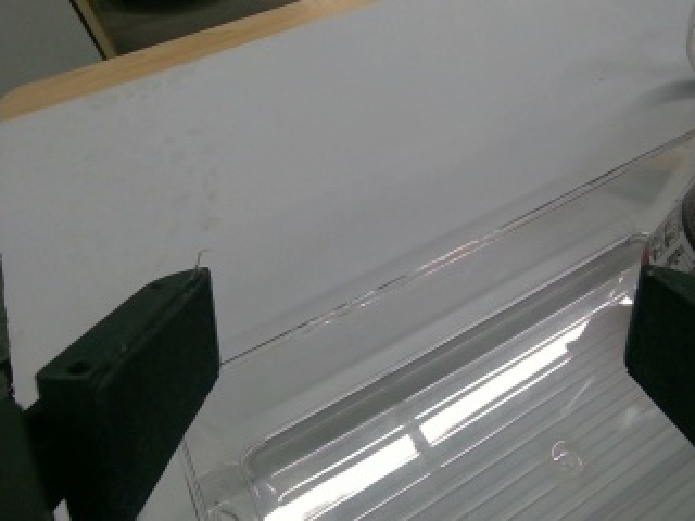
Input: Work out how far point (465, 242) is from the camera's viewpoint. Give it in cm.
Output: I'd estimate 27.3cm.
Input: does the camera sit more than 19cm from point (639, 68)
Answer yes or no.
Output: Yes
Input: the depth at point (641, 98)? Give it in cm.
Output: Roughly 33.4cm.
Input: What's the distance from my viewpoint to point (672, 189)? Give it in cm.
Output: It's 28.3cm away.
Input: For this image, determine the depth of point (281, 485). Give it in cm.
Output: I'd say 20.5cm.
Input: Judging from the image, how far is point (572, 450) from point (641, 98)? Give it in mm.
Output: It's about 269mm.
